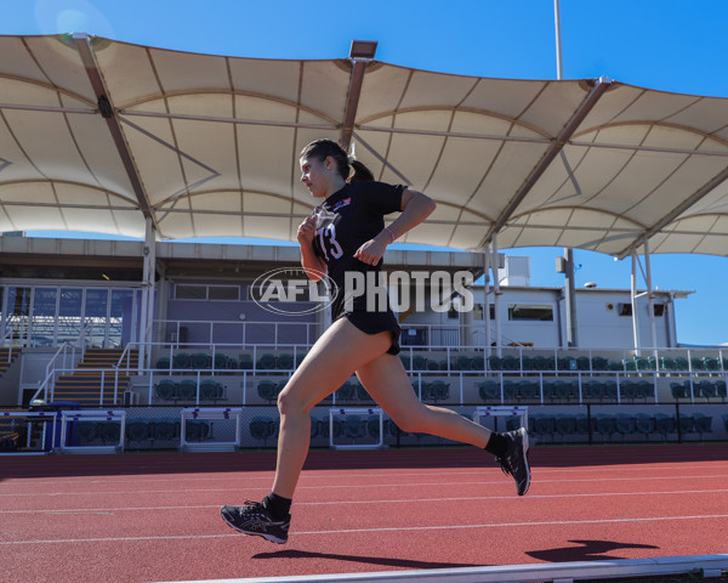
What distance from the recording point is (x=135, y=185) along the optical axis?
17375 millimetres

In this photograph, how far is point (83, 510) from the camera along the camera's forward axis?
15.9 ft

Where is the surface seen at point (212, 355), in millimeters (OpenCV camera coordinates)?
(-4064, 1714, 17312)

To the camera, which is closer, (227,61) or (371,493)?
(371,493)

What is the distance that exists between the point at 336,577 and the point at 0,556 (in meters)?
1.89

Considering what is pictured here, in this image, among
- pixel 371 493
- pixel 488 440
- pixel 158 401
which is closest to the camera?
pixel 488 440

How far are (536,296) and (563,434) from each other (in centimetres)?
1900

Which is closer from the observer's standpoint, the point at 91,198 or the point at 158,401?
the point at 158,401

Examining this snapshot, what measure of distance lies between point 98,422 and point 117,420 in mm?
342

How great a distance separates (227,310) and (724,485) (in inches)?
781

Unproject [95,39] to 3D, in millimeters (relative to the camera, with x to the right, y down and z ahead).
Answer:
(-5172, -4845, 12383)

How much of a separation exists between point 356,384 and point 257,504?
517 inches

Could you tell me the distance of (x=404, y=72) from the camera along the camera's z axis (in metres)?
13.6

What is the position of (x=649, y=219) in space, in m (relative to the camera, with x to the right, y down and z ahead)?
(9.55, -2.41, 21.52)

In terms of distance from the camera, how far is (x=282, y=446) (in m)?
2.95

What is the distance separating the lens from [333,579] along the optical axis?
2.22 meters

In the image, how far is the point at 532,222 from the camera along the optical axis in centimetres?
2200

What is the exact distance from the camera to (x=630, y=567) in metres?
2.50

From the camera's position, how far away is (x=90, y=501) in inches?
217

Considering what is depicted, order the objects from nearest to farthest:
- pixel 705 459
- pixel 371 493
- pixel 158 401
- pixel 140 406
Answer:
pixel 371 493 → pixel 705 459 → pixel 140 406 → pixel 158 401

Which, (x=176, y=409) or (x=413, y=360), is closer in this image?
(x=176, y=409)

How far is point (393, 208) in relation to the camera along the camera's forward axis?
10.3 feet

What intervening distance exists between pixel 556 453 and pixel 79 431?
9.22 meters
